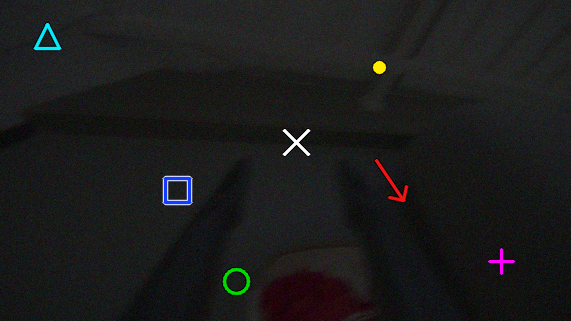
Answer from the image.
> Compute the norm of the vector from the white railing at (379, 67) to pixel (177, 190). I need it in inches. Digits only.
27
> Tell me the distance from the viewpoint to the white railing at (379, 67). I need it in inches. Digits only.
26
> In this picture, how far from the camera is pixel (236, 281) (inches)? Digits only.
16
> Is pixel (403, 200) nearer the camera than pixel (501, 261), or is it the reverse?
pixel (501, 261)
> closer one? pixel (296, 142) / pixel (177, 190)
pixel (177, 190)
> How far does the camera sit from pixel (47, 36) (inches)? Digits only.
17
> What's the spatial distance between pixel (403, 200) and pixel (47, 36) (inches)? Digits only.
38
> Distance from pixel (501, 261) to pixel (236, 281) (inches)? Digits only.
18
